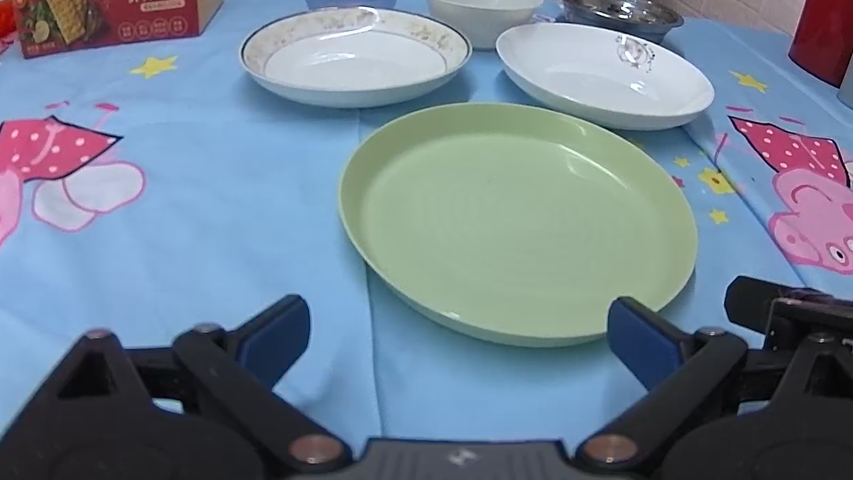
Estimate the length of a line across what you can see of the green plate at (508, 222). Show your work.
Physical size ≈ 17.1 cm
Edges: (339, 195), (695, 255)
Size in pixels = √((695 − 339)² + (255 − 195)²) = 361 px
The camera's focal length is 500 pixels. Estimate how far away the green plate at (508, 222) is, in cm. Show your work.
Depth = focal length × physical size / size in pixels = 500 × 17.1 / 361 = 23.7 cm
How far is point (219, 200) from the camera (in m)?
0.238
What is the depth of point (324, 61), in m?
0.383
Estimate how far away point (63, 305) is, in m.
0.163
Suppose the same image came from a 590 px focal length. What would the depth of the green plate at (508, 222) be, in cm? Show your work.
Depth = focal length × physical size / size in pixels = 590 × 17.1 / 361 = 27.9 cm
